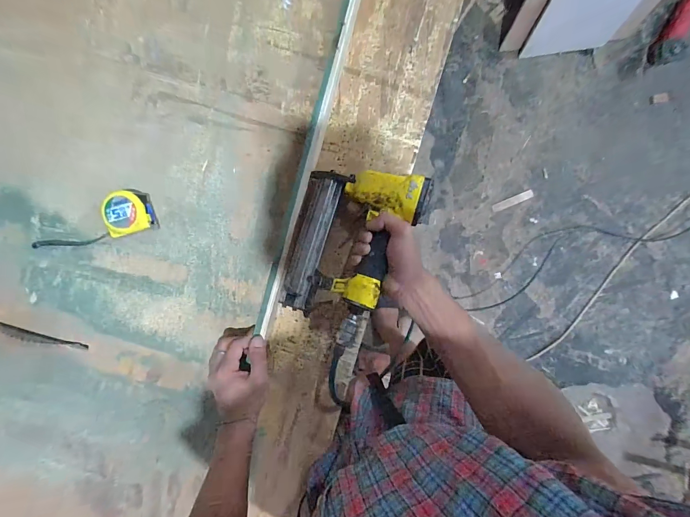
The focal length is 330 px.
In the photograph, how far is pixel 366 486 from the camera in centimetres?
30.1

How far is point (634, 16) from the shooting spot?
1169 mm

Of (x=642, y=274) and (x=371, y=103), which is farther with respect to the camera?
(x=642, y=274)

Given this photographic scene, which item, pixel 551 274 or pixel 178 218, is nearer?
pixel 178 218

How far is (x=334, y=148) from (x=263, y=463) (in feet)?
1.72

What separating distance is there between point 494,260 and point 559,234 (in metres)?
0.26

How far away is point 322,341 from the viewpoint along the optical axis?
540mm

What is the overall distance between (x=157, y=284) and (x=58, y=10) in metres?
0.45

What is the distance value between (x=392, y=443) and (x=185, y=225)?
1.428 feet

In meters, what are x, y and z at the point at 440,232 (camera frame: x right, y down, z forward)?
(0.378, -0.103, 1.318)

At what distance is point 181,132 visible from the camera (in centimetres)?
52.3

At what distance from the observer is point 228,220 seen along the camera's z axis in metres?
0.53

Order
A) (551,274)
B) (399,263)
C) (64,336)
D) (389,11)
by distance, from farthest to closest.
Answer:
(551,274) → (64,336) → (389,11) → (399,263)

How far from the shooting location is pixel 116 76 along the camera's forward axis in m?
0.52

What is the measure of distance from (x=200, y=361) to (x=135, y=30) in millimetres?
536

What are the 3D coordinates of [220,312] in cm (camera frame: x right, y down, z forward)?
(-20.3, 8.8, 54.2)

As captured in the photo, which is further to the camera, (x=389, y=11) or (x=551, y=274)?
(x=551, y=274)

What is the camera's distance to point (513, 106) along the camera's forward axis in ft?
4.26

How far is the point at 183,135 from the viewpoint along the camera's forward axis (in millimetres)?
524

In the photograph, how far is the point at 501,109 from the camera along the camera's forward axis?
51.54 inches

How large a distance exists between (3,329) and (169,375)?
28.6 cm

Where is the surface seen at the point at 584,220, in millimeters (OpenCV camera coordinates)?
(976, -154, 1349)

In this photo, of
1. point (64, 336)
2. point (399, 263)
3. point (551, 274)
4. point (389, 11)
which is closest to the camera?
point (399, 263)
